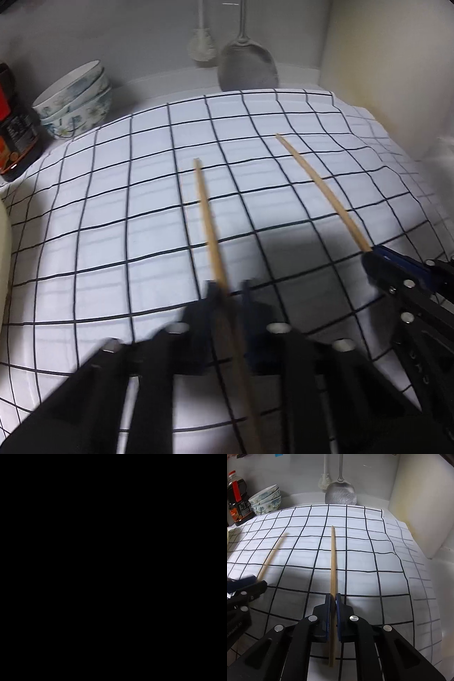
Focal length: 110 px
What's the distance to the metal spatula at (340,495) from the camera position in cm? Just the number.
25.6
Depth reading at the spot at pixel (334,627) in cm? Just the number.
10.3
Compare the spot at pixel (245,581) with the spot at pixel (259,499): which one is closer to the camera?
spot at pixel (245,581)
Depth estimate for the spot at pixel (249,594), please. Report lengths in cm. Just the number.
8.6
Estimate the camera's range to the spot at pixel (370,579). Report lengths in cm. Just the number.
14.8
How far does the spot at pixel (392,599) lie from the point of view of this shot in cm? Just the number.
12.9
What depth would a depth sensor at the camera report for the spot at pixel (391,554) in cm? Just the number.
17.6
